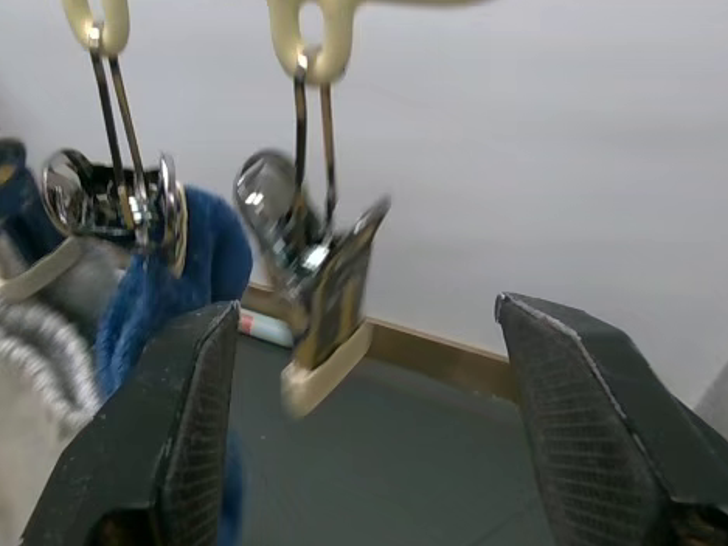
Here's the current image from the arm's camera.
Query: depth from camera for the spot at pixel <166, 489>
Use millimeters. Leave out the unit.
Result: 62
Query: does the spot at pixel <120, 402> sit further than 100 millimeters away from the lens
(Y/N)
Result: N
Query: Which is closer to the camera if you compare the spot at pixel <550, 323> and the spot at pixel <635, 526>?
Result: spot at pixel <635, 526>
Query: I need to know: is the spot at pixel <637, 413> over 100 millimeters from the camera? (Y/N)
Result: N
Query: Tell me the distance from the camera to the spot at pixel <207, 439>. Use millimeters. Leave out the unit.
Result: 76
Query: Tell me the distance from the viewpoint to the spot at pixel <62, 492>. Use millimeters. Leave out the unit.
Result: 60
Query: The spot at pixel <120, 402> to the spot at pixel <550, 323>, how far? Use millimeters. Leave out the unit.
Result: 58
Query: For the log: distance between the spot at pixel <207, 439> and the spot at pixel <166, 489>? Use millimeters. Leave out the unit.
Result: 14
